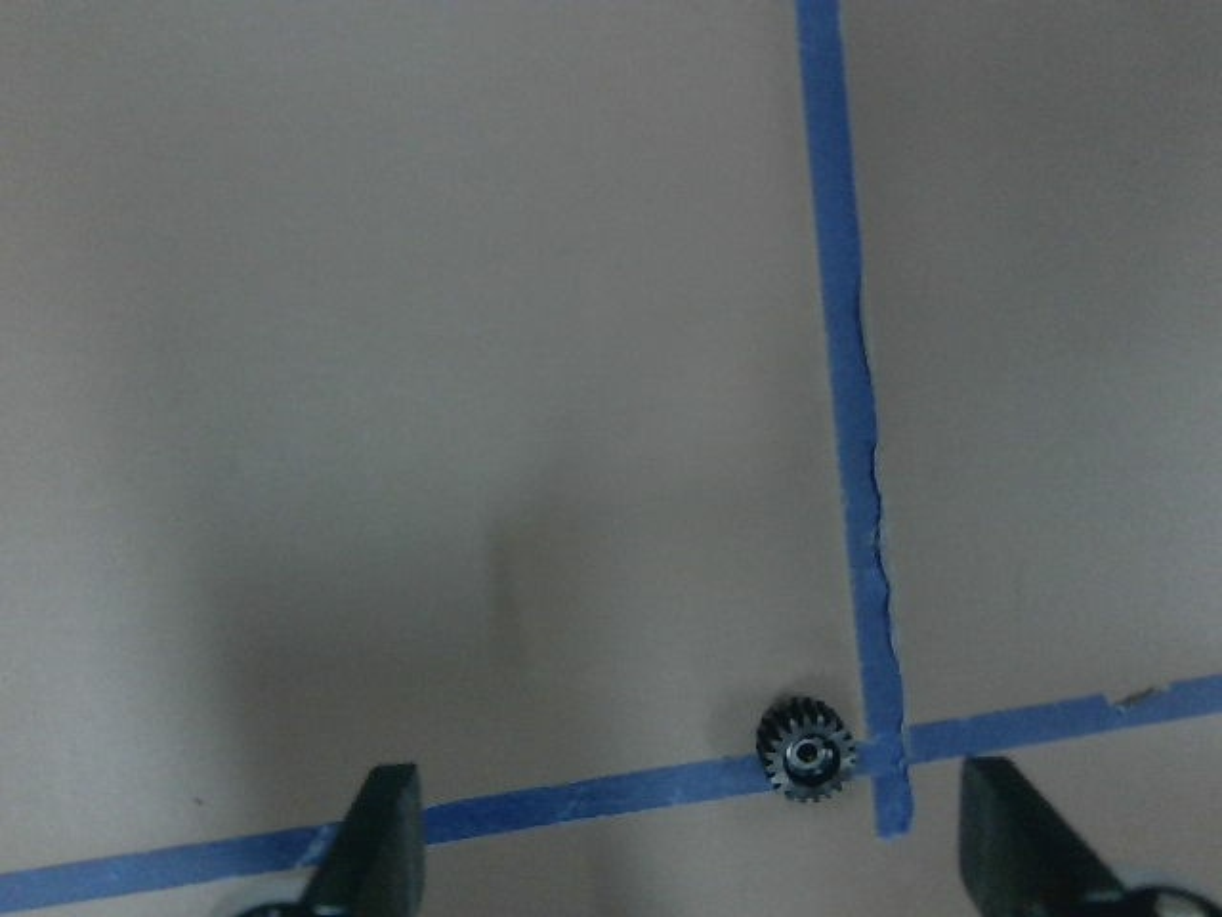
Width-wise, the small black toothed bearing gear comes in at 2.2 cm.
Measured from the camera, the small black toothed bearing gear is 20.7 cm away.
